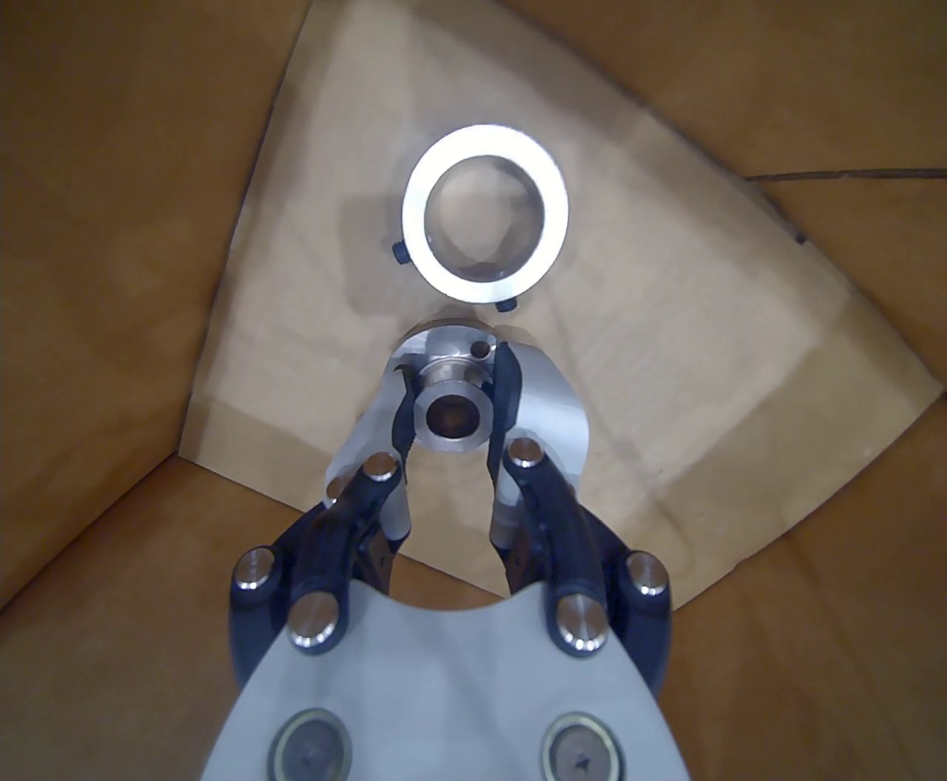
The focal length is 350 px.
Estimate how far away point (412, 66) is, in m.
0.099
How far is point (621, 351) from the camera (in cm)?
13.3
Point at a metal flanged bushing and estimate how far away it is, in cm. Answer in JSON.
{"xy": [471, 142], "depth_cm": 9.5}
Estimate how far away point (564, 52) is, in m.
0.094
